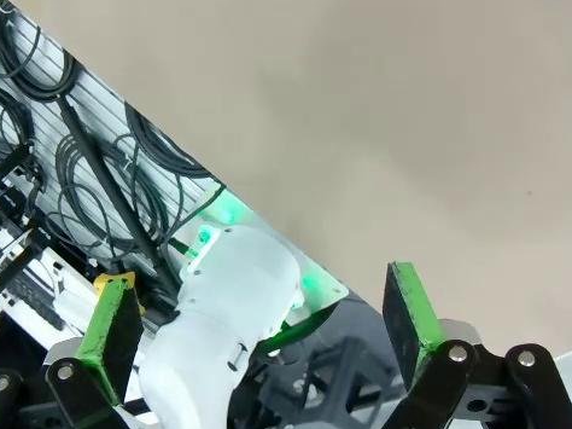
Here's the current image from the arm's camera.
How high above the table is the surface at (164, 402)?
Its height is 12.3 cm.
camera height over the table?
It's 26.2 cm up.
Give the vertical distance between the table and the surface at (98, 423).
It's 24.6 cm up.
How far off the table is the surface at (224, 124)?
It's 0.0 cm up.
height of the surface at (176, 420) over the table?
It's 13.4 cm up.
